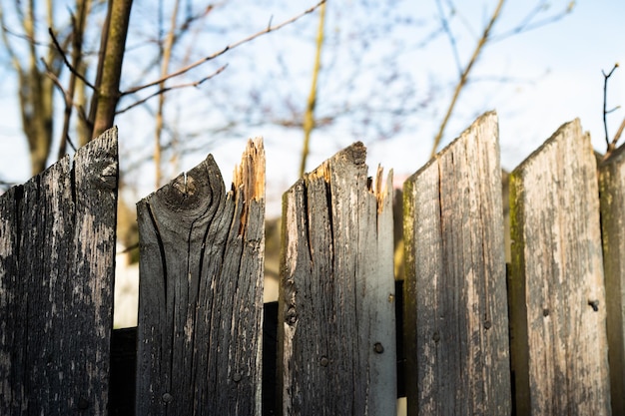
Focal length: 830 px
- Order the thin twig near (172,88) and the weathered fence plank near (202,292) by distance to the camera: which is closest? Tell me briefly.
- That's the weathered fence plank.
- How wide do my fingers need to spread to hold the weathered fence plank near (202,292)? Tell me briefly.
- I'd put it at 99 millimetres.
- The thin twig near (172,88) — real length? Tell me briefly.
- It measures roughly 129 millimetres.
